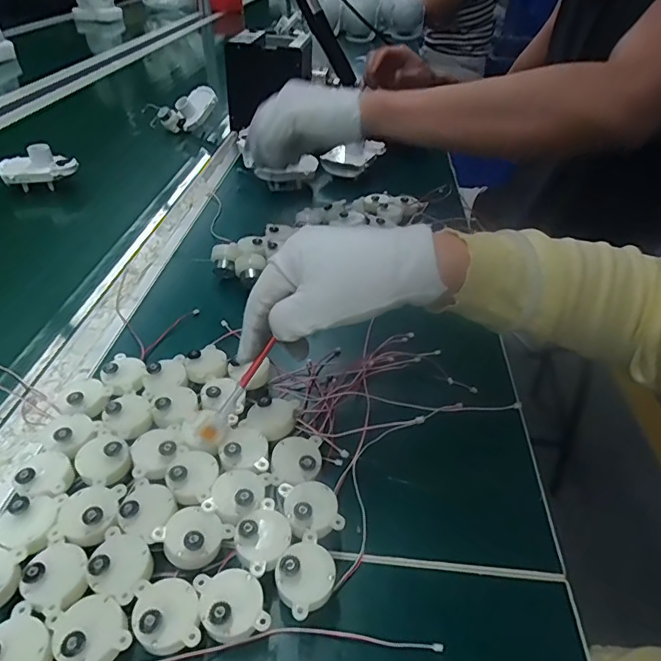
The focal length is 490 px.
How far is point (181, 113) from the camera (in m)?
0.856
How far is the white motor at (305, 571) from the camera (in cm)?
27.1
